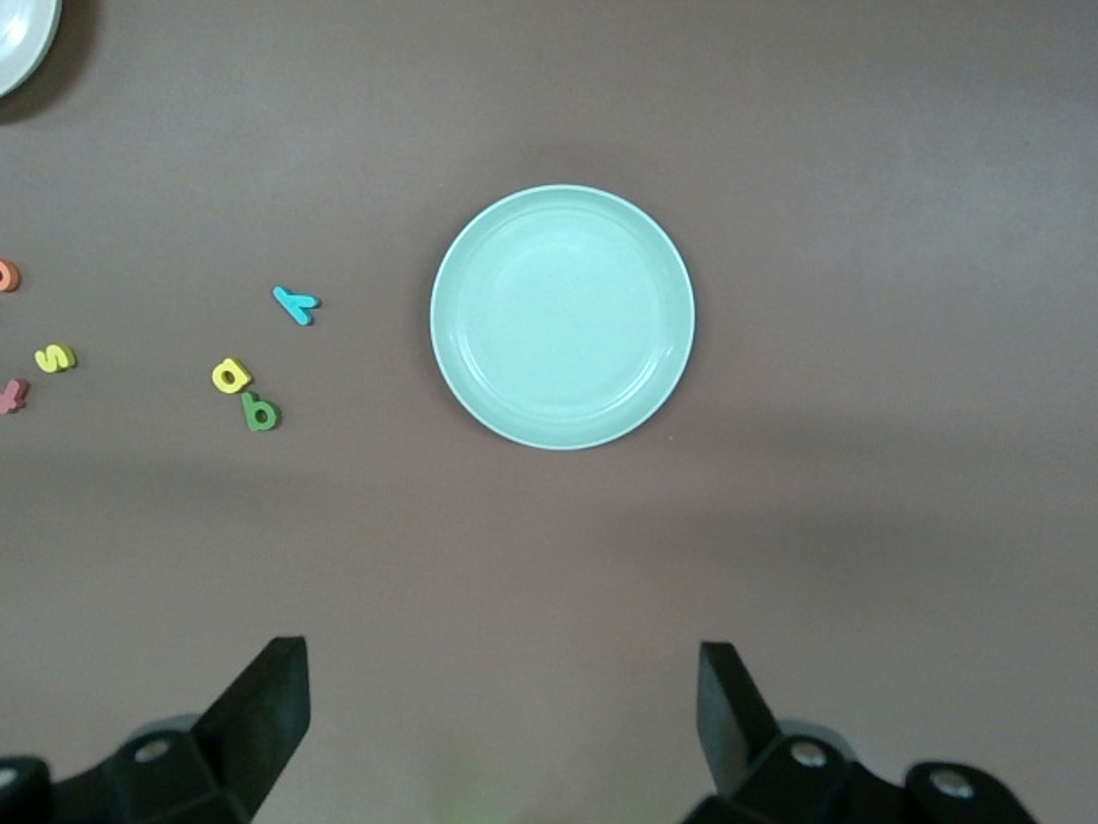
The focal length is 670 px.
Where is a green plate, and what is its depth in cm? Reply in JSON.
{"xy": [561, 301], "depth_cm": 51.5}
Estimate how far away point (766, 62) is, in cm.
48.1
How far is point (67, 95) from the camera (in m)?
0.489
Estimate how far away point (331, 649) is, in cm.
59.4
